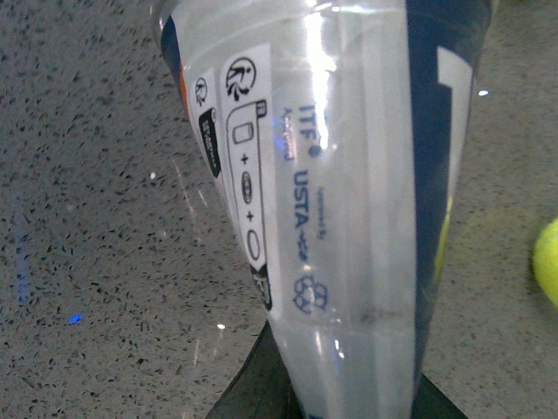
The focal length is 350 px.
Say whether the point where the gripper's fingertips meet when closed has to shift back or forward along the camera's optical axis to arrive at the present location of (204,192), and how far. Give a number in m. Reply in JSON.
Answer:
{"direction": "forward", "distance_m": 0.059}

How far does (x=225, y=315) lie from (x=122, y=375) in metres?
0.049

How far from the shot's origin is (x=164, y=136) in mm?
155

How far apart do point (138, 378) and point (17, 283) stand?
62 millimetres

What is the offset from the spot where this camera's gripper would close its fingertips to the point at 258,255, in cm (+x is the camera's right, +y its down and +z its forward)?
(-1.2, -1.5, -3.6)

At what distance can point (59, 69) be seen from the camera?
14.1 centimetres

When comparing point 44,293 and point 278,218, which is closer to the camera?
point 278,218

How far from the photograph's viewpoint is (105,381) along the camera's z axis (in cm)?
14.4

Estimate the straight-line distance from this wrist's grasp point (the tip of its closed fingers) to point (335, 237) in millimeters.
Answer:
46

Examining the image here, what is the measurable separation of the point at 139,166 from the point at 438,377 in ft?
0.631

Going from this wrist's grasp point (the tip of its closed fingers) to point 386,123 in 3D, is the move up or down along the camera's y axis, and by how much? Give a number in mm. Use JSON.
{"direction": "up", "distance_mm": 38}

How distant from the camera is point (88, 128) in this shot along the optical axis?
0.145 meters

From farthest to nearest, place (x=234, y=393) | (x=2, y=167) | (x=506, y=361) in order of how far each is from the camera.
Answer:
(x=506, y=361), (x=2, y=167), (x=234, y=393)

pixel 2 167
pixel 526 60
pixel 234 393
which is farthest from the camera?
pixel 526 60

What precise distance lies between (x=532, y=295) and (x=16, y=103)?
29.2cm

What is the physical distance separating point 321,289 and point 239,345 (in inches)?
4.53

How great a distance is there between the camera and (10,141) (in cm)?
13.6

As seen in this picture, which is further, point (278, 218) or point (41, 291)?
point (41, 291)

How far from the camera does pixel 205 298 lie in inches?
6.20

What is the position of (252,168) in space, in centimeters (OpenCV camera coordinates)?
(-0.5, -0.8, 6.3)

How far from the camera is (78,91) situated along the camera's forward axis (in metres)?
0.143

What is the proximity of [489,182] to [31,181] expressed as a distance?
0.241 meters

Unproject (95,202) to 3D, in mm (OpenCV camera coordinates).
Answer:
(-77, -5, 145)

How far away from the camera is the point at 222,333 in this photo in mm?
159

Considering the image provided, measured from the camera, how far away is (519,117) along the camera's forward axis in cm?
22.5

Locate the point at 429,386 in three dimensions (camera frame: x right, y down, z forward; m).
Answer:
(0.027, 0.032, 0.063)

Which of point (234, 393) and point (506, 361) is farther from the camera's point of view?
point (506, 361)
